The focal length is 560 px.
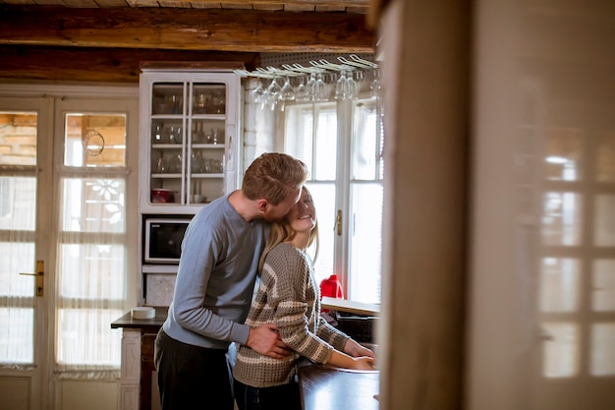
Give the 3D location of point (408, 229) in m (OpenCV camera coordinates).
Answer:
(0.05, 0.01, 0.29)

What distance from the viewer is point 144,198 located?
3.95 metres

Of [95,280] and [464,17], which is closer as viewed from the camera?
[464,17]

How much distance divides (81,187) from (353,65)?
2.40 metres

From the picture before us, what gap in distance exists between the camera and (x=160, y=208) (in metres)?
3.95

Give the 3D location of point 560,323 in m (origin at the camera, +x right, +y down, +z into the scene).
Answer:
(0.11, 0.05, 0.25)

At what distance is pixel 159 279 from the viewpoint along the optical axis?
13.3 ft

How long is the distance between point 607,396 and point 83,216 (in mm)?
4616

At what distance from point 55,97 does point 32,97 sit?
0.18 meters

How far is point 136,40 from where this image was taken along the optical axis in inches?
144

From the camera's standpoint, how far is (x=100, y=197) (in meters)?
4.43

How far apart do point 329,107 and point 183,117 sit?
1.06 m

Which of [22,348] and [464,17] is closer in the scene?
[464,17]

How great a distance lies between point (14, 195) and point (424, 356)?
15.8 feet

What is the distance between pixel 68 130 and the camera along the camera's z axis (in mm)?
4438

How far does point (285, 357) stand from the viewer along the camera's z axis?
196cm

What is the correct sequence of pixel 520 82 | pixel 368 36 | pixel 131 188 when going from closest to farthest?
pixel 520 82 → pixel 368 36 → pixel 131 188

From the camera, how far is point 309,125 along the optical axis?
4160 mm

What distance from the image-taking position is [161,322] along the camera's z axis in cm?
355

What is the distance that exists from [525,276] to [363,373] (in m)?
1.79

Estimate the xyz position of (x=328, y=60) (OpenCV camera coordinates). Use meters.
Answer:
(0.15, -1.02, 3.93)

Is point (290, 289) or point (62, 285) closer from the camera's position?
point (290, 289)

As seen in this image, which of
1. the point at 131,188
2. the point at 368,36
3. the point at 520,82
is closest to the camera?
the point at 520,82
